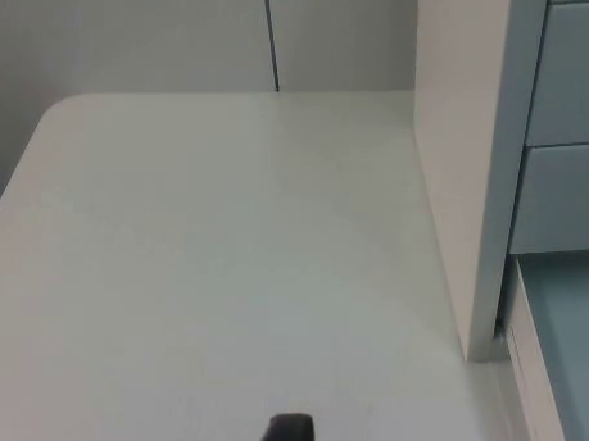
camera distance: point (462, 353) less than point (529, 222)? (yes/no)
No.
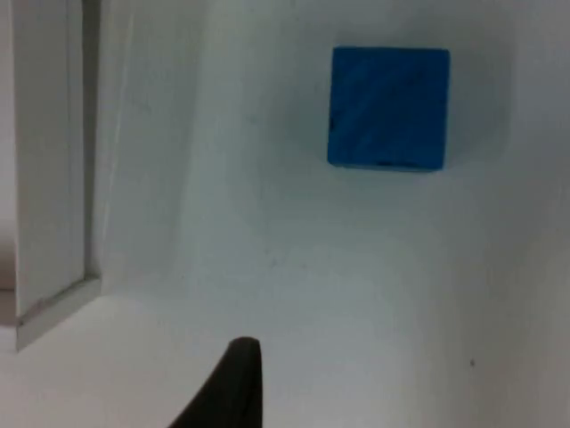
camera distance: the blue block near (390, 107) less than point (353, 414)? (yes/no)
Yes.
